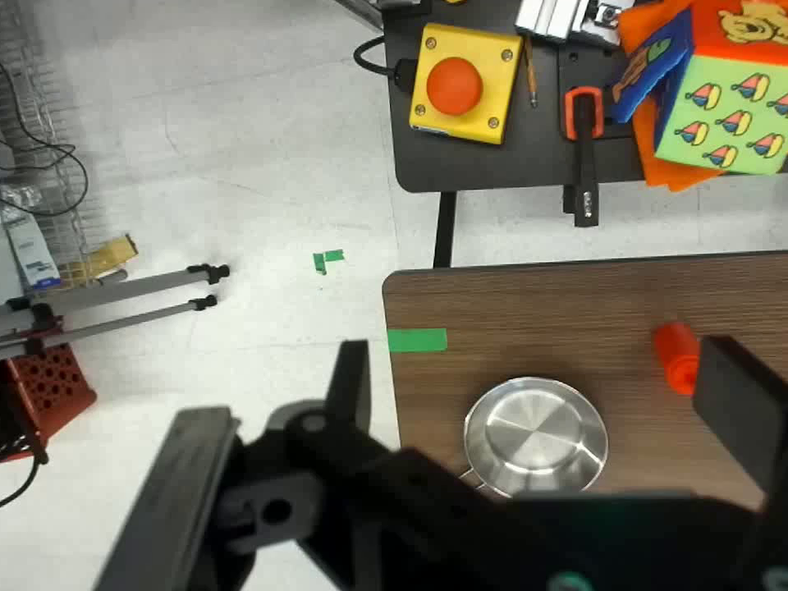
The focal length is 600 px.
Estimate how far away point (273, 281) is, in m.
1.395
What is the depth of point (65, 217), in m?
1.399
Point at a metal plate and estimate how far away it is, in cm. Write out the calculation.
Position in the image: (535, 432)
Opposite edges: (465, 441), (605, 429)
Size in pixels = √((605 - 465)² + (441 - 429)²) = 141 px
Real size ≈ 13.7 cm
Distance = focal length · real size / size in pixels = 600 · 13.7 / 141 = 58.3 cm
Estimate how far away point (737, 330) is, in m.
0.548
